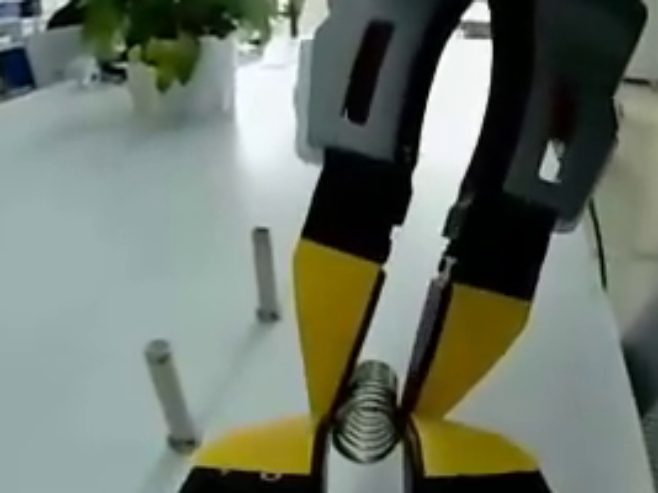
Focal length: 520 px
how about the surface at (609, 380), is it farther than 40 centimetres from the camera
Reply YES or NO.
NO
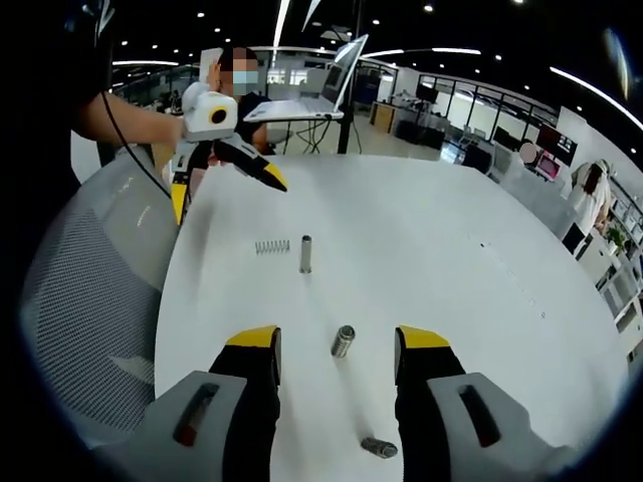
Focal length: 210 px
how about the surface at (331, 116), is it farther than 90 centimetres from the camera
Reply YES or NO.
NO
